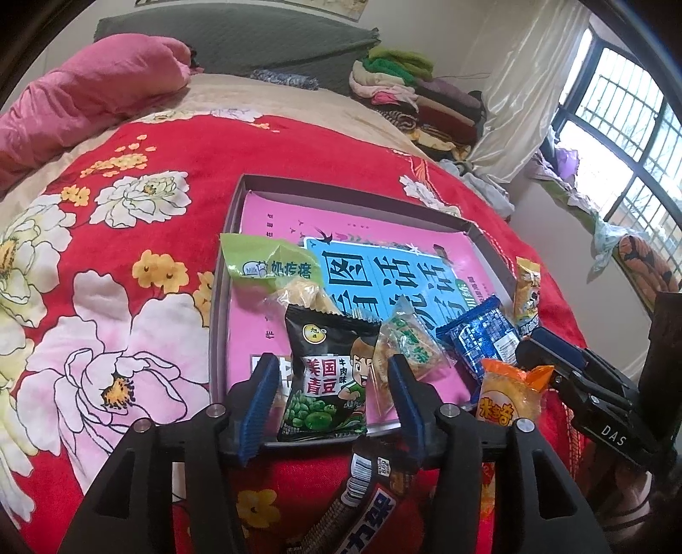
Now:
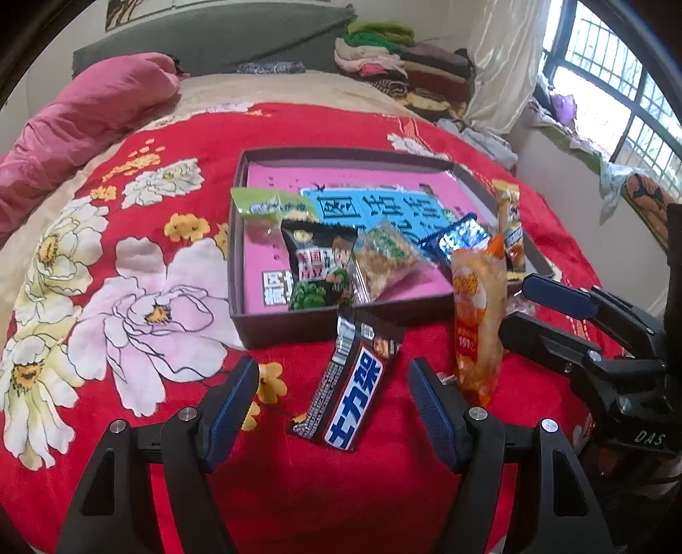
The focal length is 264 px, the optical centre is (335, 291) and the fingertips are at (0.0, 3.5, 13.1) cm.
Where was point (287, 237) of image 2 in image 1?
[293, 332]
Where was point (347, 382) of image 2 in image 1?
[356, 522]
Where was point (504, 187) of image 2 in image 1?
[527, 267]
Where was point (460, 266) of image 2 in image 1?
[495, 390]
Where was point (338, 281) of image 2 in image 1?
[352, 398]
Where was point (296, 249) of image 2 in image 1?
[304, 352]
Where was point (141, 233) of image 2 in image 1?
[104, 267]
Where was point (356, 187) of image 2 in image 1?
[368, 243]
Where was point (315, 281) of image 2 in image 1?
[324, 397]
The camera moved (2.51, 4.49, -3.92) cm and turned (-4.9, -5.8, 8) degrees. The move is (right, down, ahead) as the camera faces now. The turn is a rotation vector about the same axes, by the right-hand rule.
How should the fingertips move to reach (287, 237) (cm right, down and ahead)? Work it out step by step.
Match in image 1: (293, 332)
Lens distortion: small
With the camera's turn undone = (293, 332) rotated by (4.9, 5.8, -8) degrees = (325, 312)
Disparity in y = 312 - 237 = 75 px
Pixels from centre = 312 - 291 = 21 px
Depth = (focal length * move down - pixels from centre * move ahead) / disparity = (264 * 4.49 - 21 * (-3.92)) / 75 = (1185.36 - (-82.32)) / 75 = 1267.68 / 75 = 16.9 cm
Right of the camera = (x - centre x) * depth / focal length = (287 - 335) * 16.9 / 264 = -3.1 cm
Down from the camera = (y - centre y) * depth / focal length = (237 - 291) * 16.9 / 264 = -3.5 cm
Offset = (right, down, depth) - fingertips = (-3.1, -3.5, 16.9) - (0.0, 3.5, 13.1) = (-3.1, -7.0, 3.8) cm
Between the fingers? no
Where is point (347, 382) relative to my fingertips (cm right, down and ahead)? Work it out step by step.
Match in image 1: (356, 522)
Lens distortion: too large to triangulate
Depth by eye ≈ 12.7 cm
Right of the camera ≈ 0.6 cm
Down from the camera ≈ 4.6 cm
Offset = (right, down, depth) - fingertips = (0.6, 4.6, 12.7) - (0.0, 3.5, 13.1) = (0.6, 1.1, -0.4) cm
Between the fingers? yes
